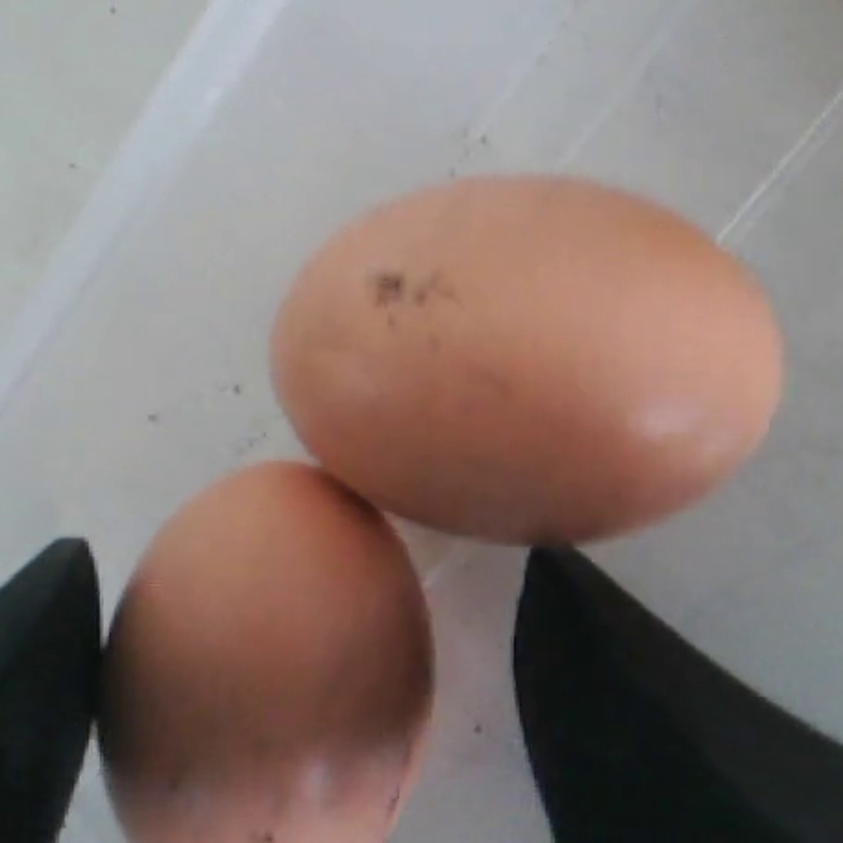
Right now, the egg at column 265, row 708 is 26 mm from the gripper tips.
